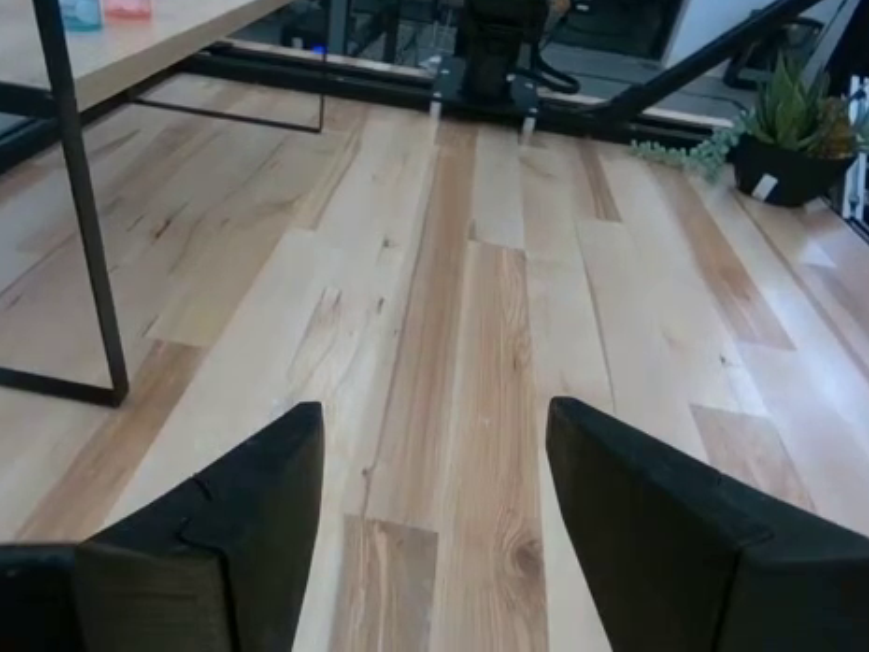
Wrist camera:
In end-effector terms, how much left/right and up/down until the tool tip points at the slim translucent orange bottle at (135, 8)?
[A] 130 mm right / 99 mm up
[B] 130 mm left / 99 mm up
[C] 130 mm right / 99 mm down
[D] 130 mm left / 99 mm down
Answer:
B
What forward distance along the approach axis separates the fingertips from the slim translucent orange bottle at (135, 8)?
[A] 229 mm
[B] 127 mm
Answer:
A
